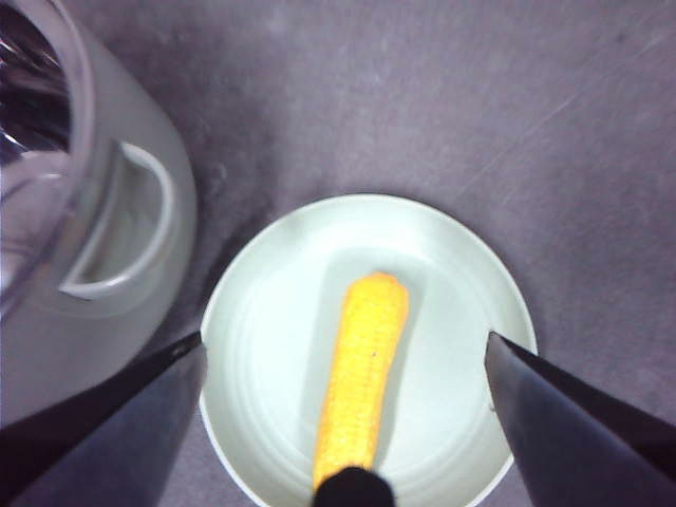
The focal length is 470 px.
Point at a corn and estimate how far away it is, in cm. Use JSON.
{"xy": [359, 392], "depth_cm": 26.3}
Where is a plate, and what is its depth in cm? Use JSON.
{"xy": [265, 318], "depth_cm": 31.4}
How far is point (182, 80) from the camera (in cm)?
37.4
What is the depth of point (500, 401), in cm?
12.1
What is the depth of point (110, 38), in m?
0.390
